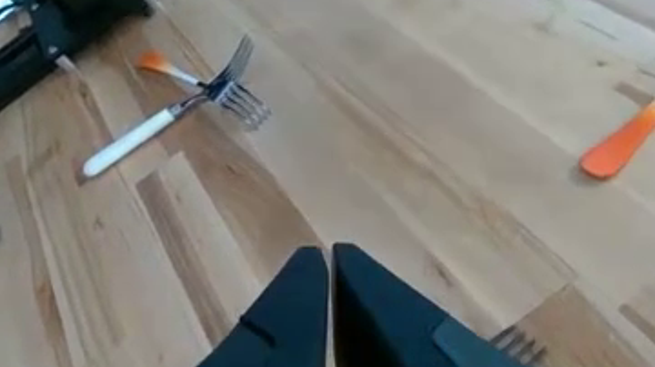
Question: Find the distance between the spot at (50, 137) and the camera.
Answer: approximately 0.511 m

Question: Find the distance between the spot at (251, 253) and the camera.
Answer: approximately 0.365 m

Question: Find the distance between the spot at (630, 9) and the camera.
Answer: approximately 0.363 m

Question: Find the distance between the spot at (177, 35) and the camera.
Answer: approximately 0.522 m

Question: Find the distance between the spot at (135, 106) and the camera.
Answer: approximately 0.490 m

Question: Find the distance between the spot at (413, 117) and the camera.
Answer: approximately 0.378 m

